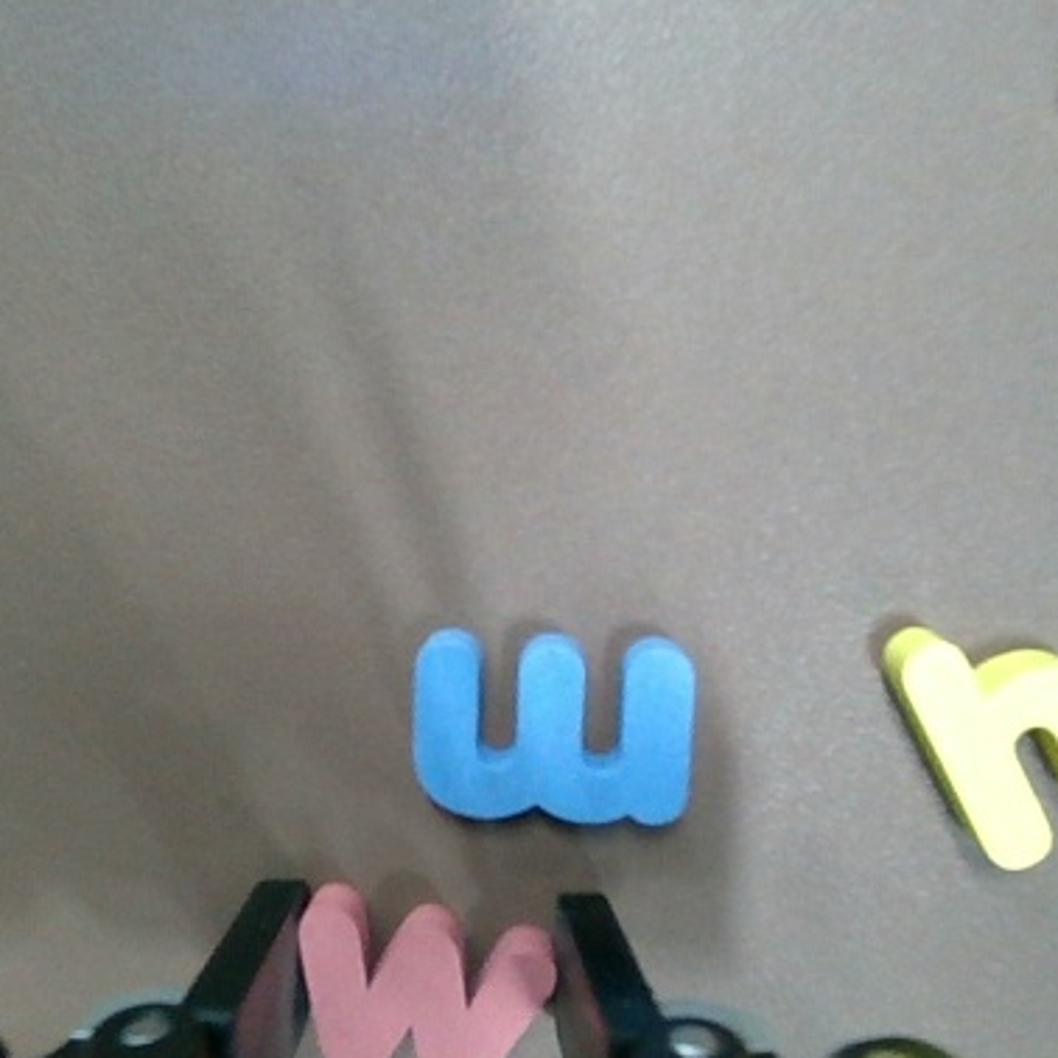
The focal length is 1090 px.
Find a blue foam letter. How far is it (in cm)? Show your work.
Location: (547, 773)
Endpoints: (548, 814), (558, 635)
Span in pixels = √((558 - 548)² + (814 - 635)²) = 179 px
Actual span ≈ 2.4 cm
Depth = focal length · actual span / span in pixels = 1090 · 2.4 / 179 = 14.6 cm
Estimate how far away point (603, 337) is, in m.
0.140
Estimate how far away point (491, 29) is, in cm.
13.5
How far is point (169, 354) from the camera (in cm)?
14.2
